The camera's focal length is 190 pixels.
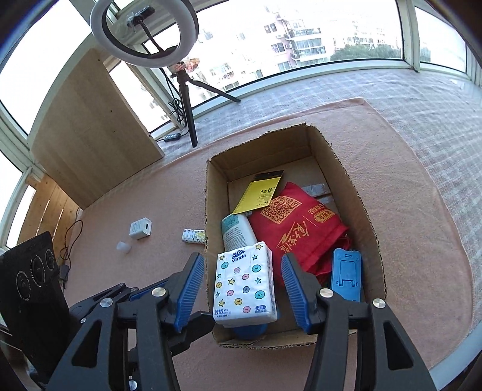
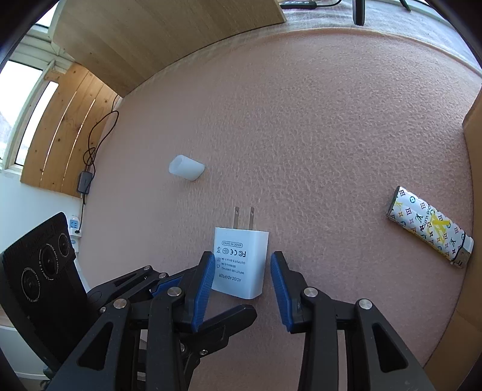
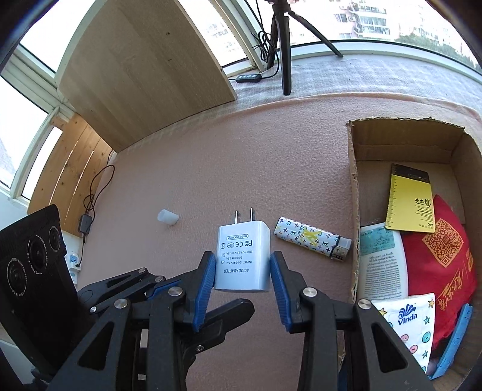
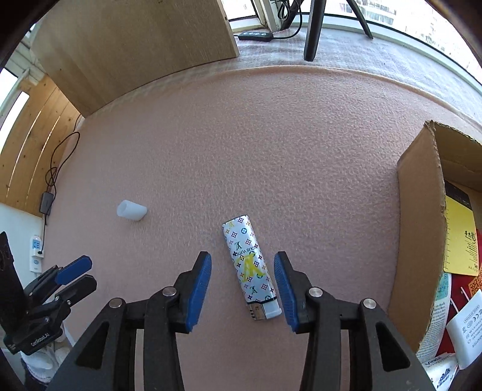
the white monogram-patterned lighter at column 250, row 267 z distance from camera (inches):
5.2
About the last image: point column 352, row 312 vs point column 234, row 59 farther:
point column 234, row 59
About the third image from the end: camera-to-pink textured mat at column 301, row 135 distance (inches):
5.3
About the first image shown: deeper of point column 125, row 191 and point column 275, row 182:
point column 125, row 191
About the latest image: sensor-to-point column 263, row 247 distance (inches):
5.6
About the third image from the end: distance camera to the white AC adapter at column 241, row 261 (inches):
4.7
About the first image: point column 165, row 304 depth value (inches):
2.8
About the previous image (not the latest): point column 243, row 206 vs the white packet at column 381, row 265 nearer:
white packet at column 381, row 265
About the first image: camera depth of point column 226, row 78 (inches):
18.1
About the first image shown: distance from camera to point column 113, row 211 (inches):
18.5
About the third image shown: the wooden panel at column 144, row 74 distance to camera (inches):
11.9
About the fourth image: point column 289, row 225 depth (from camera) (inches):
5.6
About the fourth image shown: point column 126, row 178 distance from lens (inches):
8.5
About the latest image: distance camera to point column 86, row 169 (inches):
10.9
